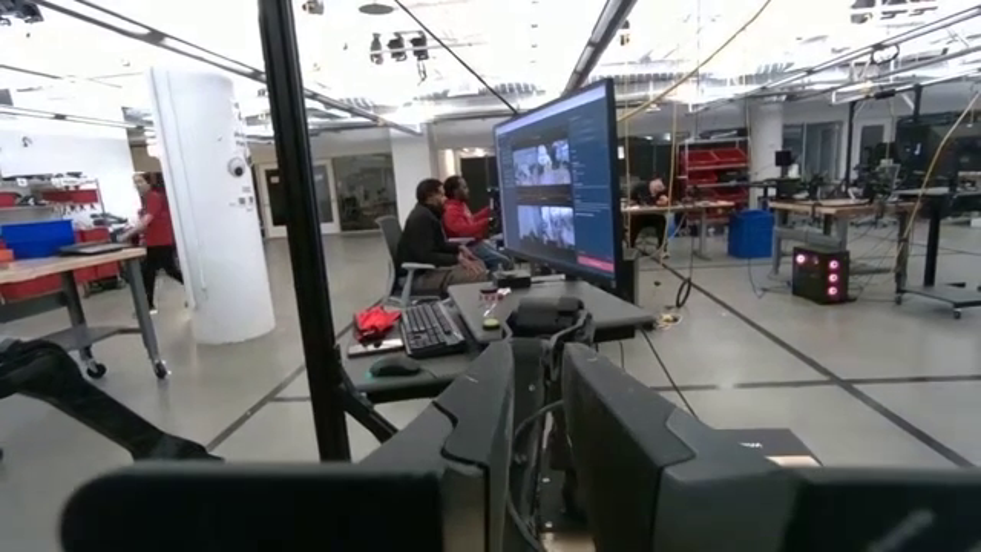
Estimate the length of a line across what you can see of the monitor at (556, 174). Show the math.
True size ≈ 41.6 cm
Edges: (553, 101), (562, 271)
Apparent size = sqrt((562 - 553)^2 + (271 - 101)^2) = 170 px
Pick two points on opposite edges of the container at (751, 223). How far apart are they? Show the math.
True size ≈ 60.3 cm
Edges: (751, 210), (751, 258)
Apparent size = 258 - 210 = 48 px
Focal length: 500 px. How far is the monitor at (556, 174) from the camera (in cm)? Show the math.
Distance from the camera = focal length * true size / apparent size = 500 * 41.6 / 170 = 122.4 cm
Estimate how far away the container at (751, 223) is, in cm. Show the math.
Distance from the camera = focal length * true size / apparent size = 500 * 60.3 / 48 = 628.1 cm
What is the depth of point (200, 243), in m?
4.048
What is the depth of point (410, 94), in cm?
541.4
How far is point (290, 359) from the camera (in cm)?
399.7
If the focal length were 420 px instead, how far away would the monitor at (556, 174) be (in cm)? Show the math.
Distance from the camera = focal length * true size / apparent size = 420 * 41.6 / 170 = 102.8 cm
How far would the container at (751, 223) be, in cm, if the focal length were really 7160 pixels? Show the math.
Distance from the camera = focal length * true size / apparent size = 7160 * 60.3 / 48 = 8994.8 cm
